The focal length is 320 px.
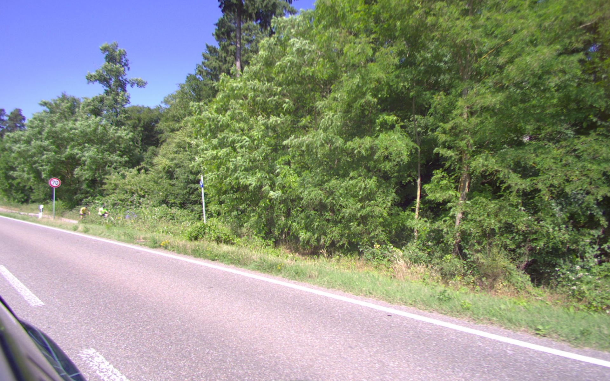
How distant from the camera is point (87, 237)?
11.4m

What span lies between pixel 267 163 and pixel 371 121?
4111 millimetres

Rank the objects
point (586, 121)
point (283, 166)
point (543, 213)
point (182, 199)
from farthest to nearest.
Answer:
point (182, 199) → point (283, 166) → point (543, 213) → point (586, 121)

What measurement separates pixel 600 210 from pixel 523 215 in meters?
1.40

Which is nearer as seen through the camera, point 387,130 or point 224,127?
point 387,130

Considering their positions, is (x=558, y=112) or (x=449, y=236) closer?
(x=558, y=112)

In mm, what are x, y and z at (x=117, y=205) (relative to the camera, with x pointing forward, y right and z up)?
(30821, -17790, -1551)

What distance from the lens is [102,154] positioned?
35450 millimetres

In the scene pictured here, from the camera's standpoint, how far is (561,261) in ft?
24.7

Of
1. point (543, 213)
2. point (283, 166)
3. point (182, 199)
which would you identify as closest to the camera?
point (543, 213)

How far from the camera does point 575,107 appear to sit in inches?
302

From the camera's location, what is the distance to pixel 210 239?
10.3m

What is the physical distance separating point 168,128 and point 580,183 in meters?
73.8

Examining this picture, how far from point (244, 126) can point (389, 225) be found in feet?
21.8

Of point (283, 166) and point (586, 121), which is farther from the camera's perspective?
point (283, 166)

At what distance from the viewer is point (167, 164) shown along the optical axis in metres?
28.5

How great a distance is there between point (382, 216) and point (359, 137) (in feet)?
7.60

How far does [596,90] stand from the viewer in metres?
6.80

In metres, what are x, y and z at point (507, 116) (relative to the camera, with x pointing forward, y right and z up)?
(7.71, 5.04, 1.71)

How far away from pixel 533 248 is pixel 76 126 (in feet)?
143

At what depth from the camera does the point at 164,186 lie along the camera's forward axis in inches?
1199

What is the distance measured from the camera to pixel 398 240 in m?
10.5

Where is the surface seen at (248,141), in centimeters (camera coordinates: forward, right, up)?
(1152, -187, 169)
